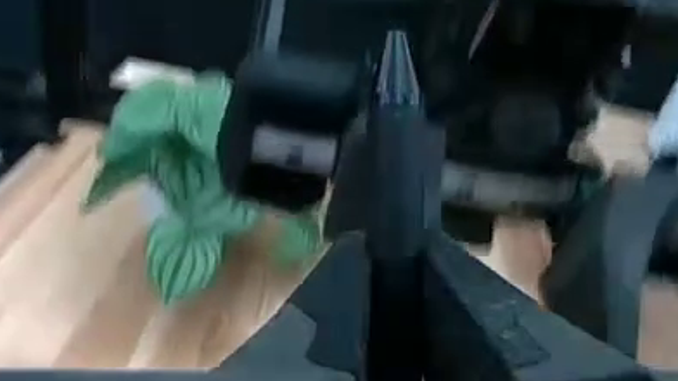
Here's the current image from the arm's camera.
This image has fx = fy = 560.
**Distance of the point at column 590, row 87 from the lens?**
The distance from the camera to the point at column 590, row 87 is 183 mm.

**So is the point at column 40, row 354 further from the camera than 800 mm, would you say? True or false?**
False.

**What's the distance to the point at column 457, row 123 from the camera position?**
The distance between the lens and the point at column 457, row 123 is 188 mm.

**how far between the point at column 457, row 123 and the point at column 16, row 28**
In the real scene, the point at column 457, row 123 and the point at column 16, row 28 are separated by 1572 mm, point to point.

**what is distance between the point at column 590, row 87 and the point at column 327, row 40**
A straight line from the point at column 590, row 87 to the point at column 327, row 40 would be 1260 mm long.

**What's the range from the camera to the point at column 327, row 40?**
The distance from the camera to the point at column 327, row 40 comes out to 1391 mm.

